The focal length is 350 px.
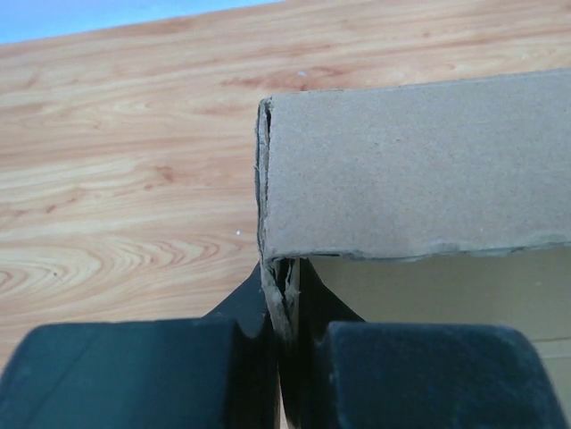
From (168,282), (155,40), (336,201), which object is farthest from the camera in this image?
(155,40)

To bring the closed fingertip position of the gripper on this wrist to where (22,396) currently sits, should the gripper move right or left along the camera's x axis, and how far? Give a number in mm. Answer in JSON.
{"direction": "left", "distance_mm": 23}

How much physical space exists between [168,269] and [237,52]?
255 millimetres

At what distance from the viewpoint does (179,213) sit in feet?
0.99

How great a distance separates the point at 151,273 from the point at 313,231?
24.0cm

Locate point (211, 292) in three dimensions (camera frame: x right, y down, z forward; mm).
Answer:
(-61, 57, 265)

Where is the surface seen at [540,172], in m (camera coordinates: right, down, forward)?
(0.055, -0.010, 0.076)

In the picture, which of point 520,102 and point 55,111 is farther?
point 55,111

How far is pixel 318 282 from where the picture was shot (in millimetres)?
108

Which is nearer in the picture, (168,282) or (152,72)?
(168,282)

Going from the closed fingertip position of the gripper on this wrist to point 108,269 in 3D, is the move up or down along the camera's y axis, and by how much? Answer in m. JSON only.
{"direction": "down", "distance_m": 0.024}

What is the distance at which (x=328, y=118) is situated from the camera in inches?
3.43

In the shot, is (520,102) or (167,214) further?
(167,214)

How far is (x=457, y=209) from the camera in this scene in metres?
0.07

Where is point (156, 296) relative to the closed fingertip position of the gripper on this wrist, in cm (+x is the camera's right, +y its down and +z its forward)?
(-10.4, 4.2, 12.0)

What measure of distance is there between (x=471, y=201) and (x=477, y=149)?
0.047 ft

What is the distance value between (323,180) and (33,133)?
41.7 centimetres

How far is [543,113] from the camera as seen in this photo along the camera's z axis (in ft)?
0.27

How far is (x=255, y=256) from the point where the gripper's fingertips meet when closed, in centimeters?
12.7

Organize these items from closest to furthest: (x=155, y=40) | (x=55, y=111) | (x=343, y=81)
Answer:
(x=343, y=81), (x=55, y=111), (x=155, y=40)

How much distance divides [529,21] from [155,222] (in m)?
0.42

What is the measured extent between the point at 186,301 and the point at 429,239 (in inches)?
9.02

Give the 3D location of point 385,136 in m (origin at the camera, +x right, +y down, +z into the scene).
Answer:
(0.023, -0.019, 0.083)

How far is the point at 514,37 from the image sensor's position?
13.55 inches

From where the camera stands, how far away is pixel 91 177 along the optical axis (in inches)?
13.10

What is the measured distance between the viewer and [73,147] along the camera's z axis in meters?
0.35

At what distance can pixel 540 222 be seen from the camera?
0.230 feet
